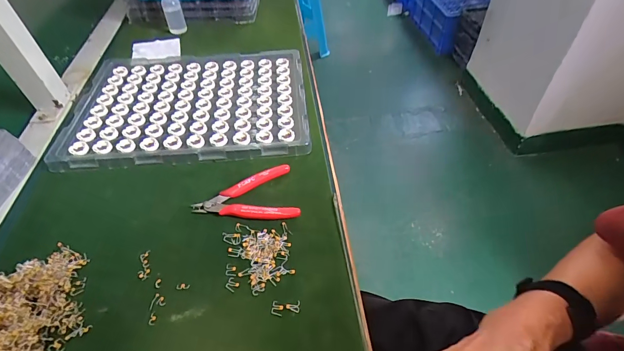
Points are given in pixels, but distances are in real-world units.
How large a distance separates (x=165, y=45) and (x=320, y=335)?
60.5 centimetres

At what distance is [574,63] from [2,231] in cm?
148.5

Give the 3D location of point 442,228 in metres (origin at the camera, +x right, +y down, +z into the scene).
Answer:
(0.477, 0.192, 1.240)

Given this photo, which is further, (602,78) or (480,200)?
(480,200)

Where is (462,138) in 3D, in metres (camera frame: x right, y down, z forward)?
(0.663, -0.161, 1.493)

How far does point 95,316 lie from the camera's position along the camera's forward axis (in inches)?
12.64

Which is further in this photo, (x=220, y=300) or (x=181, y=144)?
(x=181, y=144)

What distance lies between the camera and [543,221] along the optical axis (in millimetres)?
1439

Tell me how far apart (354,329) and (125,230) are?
277mm

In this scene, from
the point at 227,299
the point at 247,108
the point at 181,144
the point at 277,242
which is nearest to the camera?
the point at 227,299

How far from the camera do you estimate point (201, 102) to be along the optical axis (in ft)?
1.734

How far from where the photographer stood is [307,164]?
45.9 centimetres

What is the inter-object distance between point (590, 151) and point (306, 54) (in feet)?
4.447

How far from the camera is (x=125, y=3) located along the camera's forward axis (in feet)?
2.406

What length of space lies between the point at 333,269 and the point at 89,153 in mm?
360

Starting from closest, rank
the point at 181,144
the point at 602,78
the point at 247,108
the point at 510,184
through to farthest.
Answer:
1. the point at 181,144
2. the point at 247,108
3. the point at 602,78
4. the point at 510,184

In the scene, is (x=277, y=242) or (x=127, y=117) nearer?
(x=277, y=242)

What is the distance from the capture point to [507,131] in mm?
1398

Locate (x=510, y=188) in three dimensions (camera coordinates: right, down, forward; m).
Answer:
(0.836, 0.057, 1.426)

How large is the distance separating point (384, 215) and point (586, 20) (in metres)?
0.857

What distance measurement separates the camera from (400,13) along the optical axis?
2.350m

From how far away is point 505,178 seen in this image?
1.412 metres

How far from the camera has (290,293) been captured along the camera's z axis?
1.099 ft
